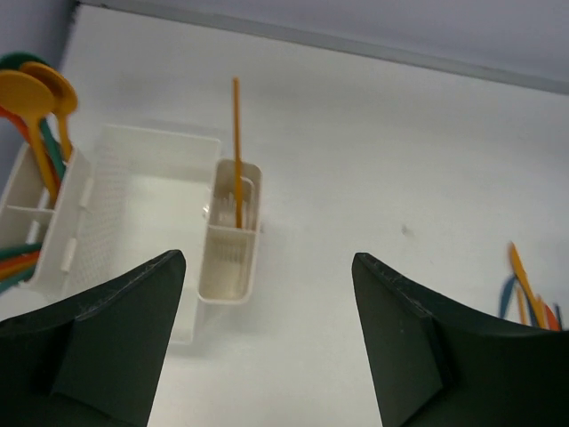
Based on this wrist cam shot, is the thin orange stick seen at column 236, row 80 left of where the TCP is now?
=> yes
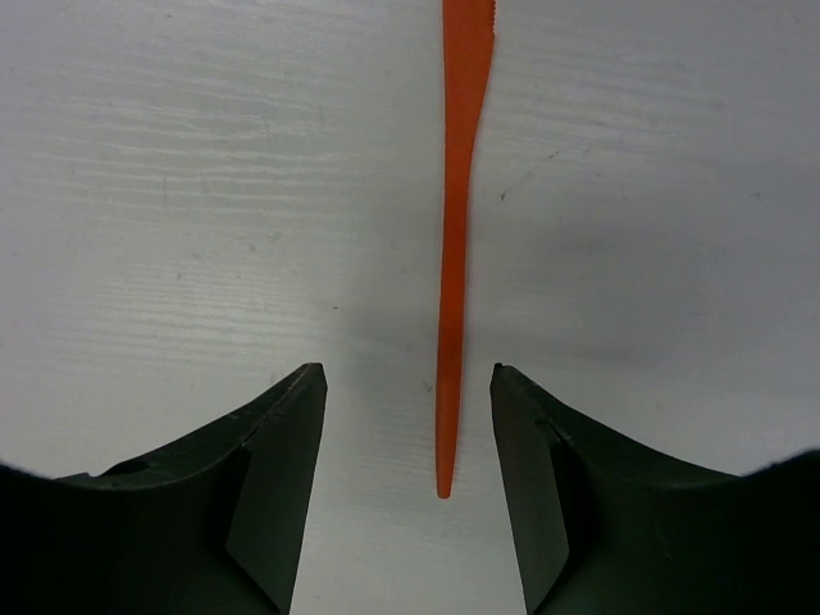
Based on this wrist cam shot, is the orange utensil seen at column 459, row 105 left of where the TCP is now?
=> no
